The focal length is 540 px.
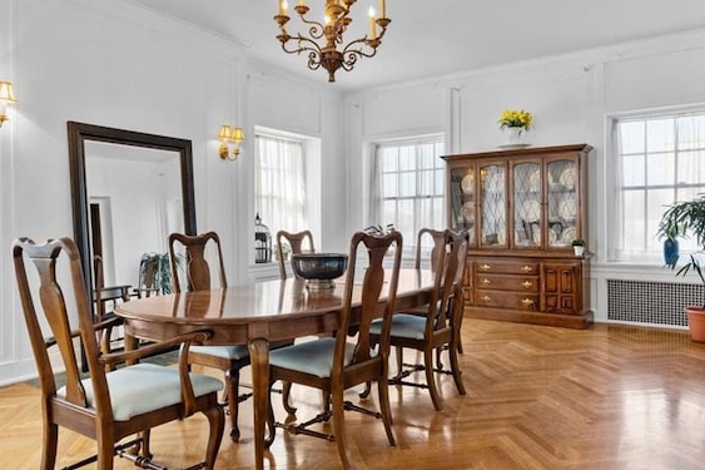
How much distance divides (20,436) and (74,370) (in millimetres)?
1281

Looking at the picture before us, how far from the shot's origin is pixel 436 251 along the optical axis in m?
4.46

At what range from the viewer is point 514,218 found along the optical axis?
5.91 meters

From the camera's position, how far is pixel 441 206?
6931 millimetres

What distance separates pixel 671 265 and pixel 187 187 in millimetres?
4702

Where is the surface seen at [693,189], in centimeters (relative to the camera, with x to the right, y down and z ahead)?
(344, -46, 542)

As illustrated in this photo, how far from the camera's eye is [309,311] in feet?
7.58

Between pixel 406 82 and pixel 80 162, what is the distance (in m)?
4.21

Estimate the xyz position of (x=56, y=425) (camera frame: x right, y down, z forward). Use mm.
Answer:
(-1134, 730, 2083)

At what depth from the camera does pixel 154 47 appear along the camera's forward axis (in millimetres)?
4731

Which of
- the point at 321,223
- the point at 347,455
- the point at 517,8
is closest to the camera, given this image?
the point at 347,455

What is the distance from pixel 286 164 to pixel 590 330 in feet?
13.2

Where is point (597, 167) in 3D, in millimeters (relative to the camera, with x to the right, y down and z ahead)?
(2656, -732, 5805)

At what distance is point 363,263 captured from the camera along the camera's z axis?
7301mm

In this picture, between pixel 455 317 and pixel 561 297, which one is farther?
pixel 561 297

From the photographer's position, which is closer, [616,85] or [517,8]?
[517,8]

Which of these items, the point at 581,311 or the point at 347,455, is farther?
the point at 581,311

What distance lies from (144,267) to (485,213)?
12.0 ft

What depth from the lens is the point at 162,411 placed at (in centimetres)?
203

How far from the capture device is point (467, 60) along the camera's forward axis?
609 cm

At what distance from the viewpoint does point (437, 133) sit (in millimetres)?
6805

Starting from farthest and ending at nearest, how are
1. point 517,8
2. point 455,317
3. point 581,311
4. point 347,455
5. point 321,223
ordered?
1. point 321,223
2. point 581,311
3. point 517,8
4. point 455,317
5. point 347,455

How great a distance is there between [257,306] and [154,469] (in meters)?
0.77
